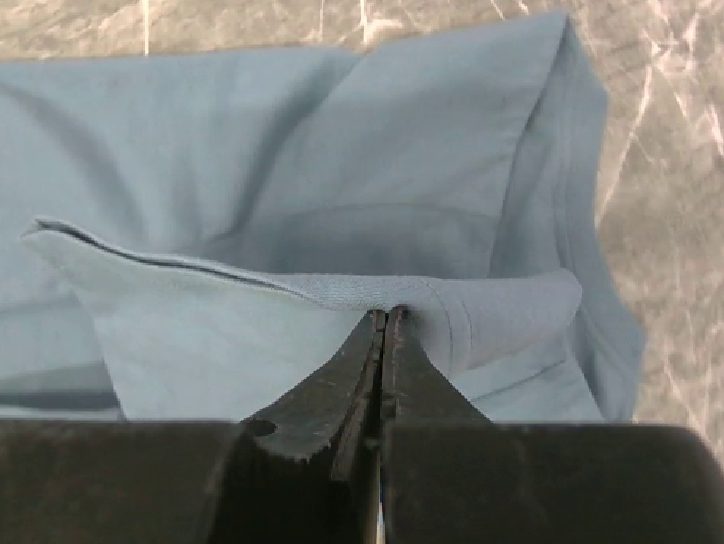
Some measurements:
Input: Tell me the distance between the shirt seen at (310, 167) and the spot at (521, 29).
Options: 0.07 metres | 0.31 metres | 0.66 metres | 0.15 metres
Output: 0.15 metres
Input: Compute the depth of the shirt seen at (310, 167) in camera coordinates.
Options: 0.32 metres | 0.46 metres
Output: 0.32 metres
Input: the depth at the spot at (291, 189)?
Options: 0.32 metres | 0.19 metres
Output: 0.32 metres
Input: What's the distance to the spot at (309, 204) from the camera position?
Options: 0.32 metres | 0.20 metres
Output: 0.32 metres
